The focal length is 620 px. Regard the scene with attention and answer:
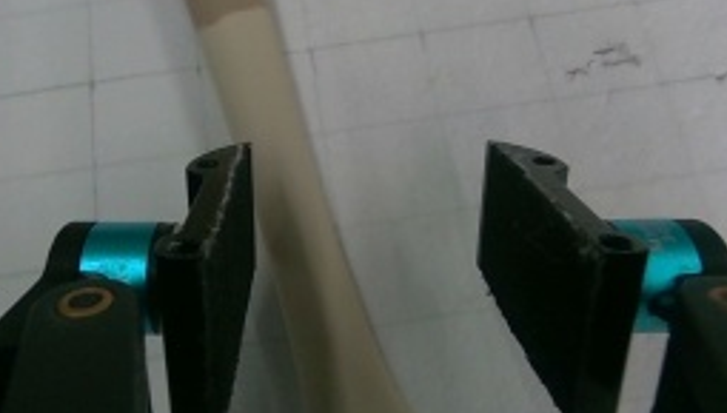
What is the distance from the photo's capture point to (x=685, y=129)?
131 mm

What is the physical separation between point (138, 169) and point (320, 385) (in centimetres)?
5.6

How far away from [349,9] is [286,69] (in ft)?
0.06

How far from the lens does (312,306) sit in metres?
0.12

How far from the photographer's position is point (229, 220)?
0.08 metres

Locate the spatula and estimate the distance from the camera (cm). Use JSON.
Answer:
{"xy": [269, 98], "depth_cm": 12.8}

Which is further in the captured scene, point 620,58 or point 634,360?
point 620,58

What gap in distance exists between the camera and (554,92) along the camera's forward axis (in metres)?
0.13

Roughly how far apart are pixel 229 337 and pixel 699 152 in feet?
0.33

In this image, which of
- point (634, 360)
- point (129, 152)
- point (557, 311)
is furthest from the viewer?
point (129, 152)

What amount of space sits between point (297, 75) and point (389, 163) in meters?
0.03

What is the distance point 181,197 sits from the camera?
0.404ft

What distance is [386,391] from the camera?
0.12m

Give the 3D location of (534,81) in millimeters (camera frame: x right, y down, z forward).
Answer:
(35, -26, 132)

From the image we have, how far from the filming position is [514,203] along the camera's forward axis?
0.09 metres

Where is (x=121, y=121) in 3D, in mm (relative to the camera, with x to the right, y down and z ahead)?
(-51, -18, 126)

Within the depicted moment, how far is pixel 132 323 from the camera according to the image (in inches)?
2.52

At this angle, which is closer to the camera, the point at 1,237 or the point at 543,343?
the point at 543,343
